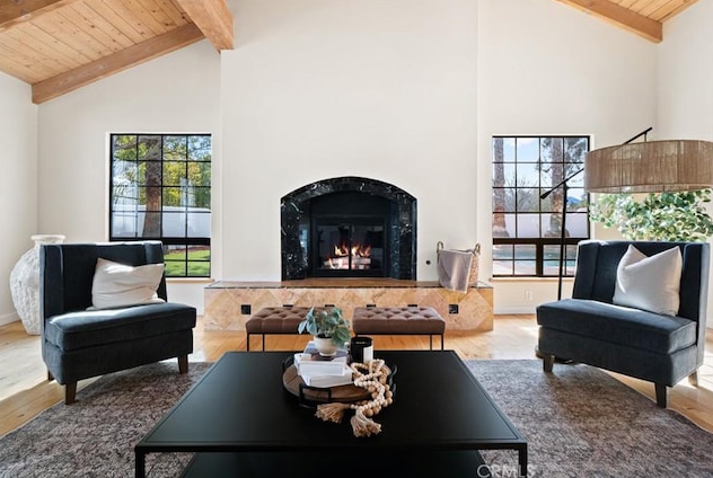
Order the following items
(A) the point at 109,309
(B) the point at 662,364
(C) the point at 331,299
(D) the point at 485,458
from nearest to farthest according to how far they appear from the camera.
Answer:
(D) the point at 485,458
(B) the point at 662,364
(A) the point at 109,309
(C) the point at 331,299

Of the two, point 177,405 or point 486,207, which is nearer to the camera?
point 177,405

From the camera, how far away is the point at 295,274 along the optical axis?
14.9 feet

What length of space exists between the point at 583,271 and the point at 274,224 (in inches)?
120

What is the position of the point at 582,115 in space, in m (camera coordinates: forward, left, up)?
(4.77, -2.69, 1.47)

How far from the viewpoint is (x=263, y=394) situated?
5.56ft

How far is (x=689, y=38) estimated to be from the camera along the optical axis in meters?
4.30

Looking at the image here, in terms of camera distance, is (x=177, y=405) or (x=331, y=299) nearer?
(x=177, y=405)

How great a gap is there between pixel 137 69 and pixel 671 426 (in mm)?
5790

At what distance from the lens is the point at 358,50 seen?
4.46 metres

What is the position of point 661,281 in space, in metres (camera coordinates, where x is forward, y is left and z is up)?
(2.63, -2.01, -0.28)

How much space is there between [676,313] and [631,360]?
1.61 feet

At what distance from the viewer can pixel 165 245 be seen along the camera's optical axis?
15.9 ft

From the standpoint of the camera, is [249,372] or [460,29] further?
[460,29]

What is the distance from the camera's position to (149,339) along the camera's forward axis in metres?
2.67

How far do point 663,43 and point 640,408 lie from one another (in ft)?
14.6

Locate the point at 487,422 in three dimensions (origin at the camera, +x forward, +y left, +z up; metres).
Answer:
(1.43, -0.47, -0.66)

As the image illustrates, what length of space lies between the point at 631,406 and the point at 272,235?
350cm

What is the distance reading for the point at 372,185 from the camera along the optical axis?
4511 millimetres

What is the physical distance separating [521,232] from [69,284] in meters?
4.54

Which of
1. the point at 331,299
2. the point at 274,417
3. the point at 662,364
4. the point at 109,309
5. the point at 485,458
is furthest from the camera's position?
the point at 331,299

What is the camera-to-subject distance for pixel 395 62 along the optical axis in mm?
4464

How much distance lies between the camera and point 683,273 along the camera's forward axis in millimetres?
2621
